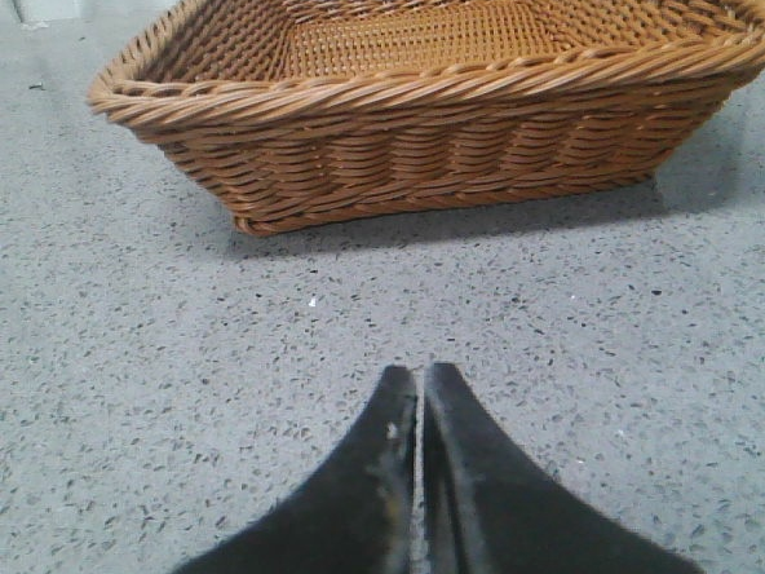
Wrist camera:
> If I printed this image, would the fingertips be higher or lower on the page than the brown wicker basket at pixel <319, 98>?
The fingertips are lower in the image.
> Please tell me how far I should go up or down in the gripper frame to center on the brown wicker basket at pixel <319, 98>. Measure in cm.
It's 5.0cm up in the gripper's frame.
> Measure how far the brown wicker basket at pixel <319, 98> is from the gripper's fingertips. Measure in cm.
11.5cm in a straight line.
